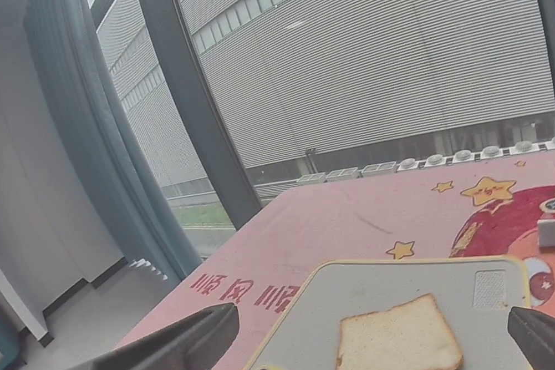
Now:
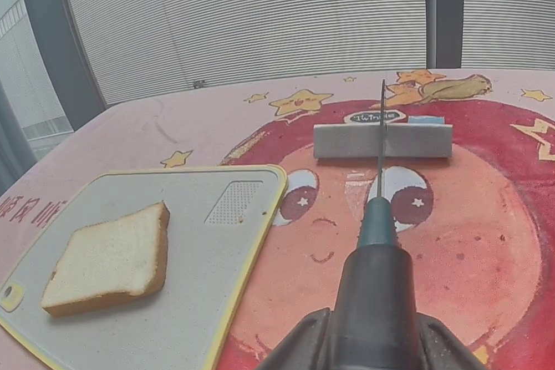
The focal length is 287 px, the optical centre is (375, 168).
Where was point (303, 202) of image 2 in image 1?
[546, 285]
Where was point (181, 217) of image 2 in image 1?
[448, 304]
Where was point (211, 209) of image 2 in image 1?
[473, 296]
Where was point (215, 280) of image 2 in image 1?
[509, 353]
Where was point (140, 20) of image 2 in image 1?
[282, 106]
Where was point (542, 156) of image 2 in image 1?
out of view
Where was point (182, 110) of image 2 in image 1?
[374, 198]
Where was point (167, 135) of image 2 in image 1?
[377, 225]
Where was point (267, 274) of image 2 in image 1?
hidden
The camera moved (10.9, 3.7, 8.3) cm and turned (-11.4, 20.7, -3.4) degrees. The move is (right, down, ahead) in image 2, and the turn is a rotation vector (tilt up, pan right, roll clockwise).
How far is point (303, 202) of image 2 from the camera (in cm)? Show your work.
In image 1: (546, 285)
Lens distortion: too large to triangulate
Estimated depth ~ 19.8 cm
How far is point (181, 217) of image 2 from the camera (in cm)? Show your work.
In image 1: (448, 304)
Lens distortion: too large to triangulate
Estimated depth ~ 18.6 cm
